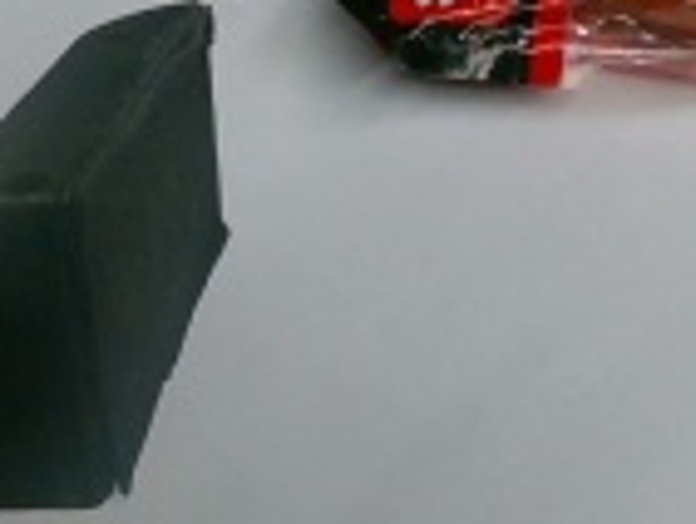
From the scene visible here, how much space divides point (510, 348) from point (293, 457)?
52 millimetres

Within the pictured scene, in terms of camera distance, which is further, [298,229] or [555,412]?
[298,229]

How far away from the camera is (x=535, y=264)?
24.5cm

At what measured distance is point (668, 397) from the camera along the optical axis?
228 millimetres

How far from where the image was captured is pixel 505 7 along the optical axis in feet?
0.864

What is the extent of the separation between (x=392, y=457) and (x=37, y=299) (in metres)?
0.149

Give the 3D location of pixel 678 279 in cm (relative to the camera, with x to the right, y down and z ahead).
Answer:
(7.7, 0.4, 24.4)

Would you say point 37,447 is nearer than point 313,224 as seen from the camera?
Yes

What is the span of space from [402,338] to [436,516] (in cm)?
3.9

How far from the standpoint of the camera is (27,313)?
0.261ft

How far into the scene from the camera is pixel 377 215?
251mm

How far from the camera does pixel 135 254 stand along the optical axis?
0.285ft

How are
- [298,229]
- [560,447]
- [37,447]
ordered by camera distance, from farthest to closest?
[298,229] → [560,447] → [37,447]

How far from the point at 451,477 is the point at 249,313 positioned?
0.182ft

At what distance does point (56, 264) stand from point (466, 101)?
20.4cm

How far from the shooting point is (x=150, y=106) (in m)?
0.089

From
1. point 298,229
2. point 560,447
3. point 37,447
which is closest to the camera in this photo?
point 37,447

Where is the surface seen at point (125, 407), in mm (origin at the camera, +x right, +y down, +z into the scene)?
(-17, 11, 87)

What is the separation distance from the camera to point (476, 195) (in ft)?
0.838

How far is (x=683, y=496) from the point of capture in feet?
0.711

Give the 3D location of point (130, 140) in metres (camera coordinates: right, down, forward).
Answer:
(-0.017, -0.010, 0.085)

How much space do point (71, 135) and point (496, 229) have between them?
176 millimetres

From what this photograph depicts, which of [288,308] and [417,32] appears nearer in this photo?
[288,308]
